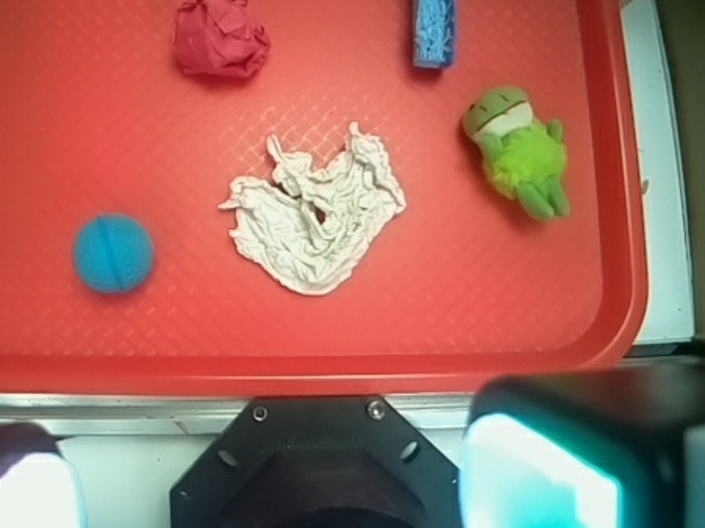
Need the closer of the spot at (555, 58) and the spot at (136, 352) to the camera. Tell me briefly. -> The nearer one is the spot at (136, 352).
Find the depth of the blue ball. Tell me briefly. -> The camera is 0.258 m from the blue ball.
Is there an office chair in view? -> no
